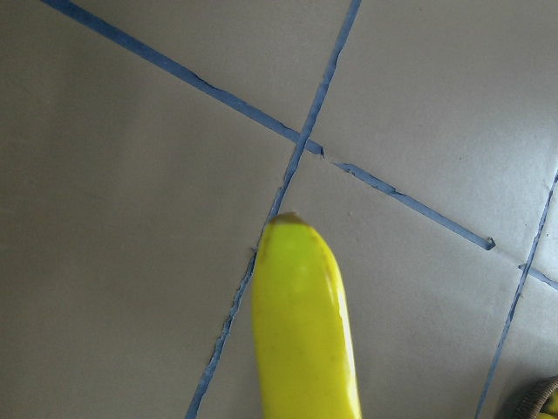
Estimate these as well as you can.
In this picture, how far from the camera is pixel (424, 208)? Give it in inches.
approximately 18.0 in
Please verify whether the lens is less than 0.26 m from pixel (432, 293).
no
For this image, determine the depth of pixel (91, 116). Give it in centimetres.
approximately 29.3 cm
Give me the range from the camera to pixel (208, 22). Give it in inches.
approximately 12.8 in
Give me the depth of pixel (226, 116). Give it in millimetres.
approximately 339 mm
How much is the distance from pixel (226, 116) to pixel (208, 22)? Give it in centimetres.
approximately 7.5 cm
